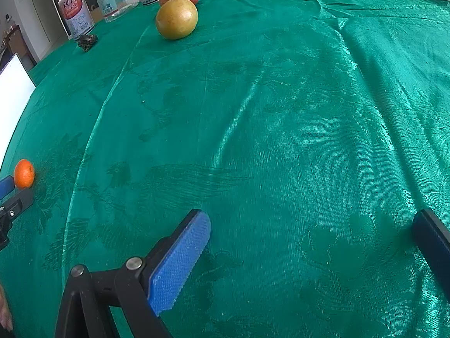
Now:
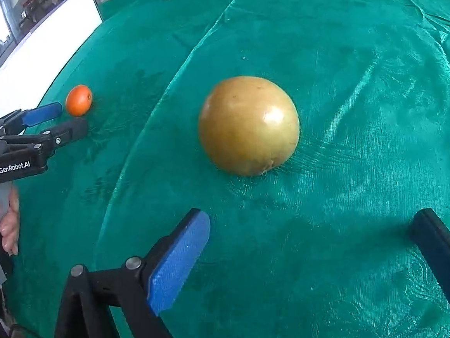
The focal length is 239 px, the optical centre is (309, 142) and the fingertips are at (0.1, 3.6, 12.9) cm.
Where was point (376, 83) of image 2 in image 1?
[263, 93]
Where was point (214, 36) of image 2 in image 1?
[121, 85]
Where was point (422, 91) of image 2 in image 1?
[314, 87]
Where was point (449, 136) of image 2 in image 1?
[346, 128]
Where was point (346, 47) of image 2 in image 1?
[233, 64]
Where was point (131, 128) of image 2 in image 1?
[65, 192]
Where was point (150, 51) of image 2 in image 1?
[72, 113]
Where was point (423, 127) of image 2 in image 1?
[314, 127]
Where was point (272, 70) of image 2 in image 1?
[166, 107]
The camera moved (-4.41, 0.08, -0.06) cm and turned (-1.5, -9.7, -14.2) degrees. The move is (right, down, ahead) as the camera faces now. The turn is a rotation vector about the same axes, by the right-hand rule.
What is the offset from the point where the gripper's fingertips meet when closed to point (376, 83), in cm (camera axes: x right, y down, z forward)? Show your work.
Same point in image 1: (263, 93)
Lens distortion: too large to triangulate
Estimated depth: about 16.5 cm
Right of the camera: about 4.9 cm
Down from the camera: about -4.3 cm
Offset = (right, down, depth) - fingertips = (4.9, -4.3, 16.5) - (0.1, 3.6, 12.9) = (4.8, -7.9, 3.6) cm
Is that point where the fingertips would close? no
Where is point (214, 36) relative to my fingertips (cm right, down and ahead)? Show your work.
Same point in image 1: (121, 85)
Lens distortion: too large to triangulate
Estimated depth: about 20.6 cm
Right of the camera: about -9.4 cm
Down from the camera: about -10.4 cm
Offset = (right, down, depth) - fingertips = (-9.4, -10.4, 20.6) - (0.1, 3.6, 12.9) = (-9.5, -14.0, 7.7) cm
Is that point where the fingertips would close? no
